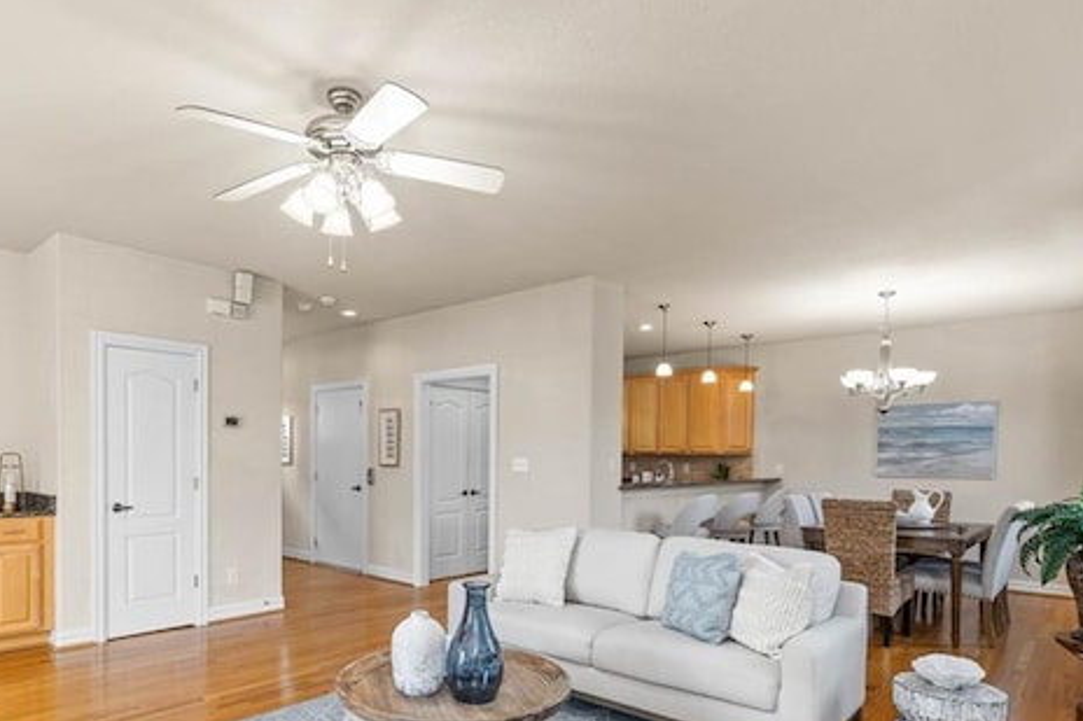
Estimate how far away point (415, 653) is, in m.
2.363
